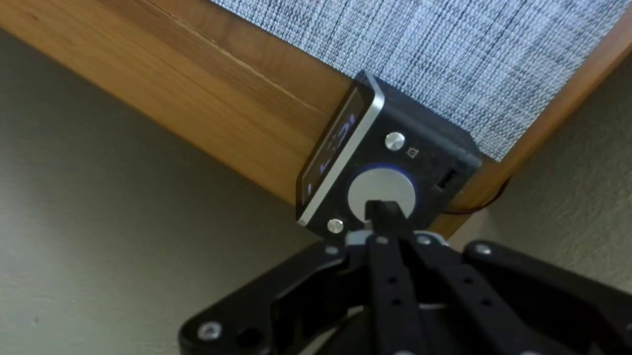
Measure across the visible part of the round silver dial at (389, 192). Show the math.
Actual size ≈ 3.7 cm
Endpoints: (347, 196), (414, 190)
Size in pixels = sqrt((414 - 347)^2 + (196 - 190)^2) = 67 px
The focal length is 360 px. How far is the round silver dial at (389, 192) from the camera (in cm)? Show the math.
Depth = focal length * actual size / size in pixels = 360 * 3.7 / 67 = 19.9 cm
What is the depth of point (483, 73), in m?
0.231
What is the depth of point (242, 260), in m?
0.361
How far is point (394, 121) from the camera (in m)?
0.188
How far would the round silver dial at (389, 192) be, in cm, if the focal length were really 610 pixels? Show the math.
Depth = focal length * actual size / size in pixels = 610 * 3.7 / 67 = 33.7 cm
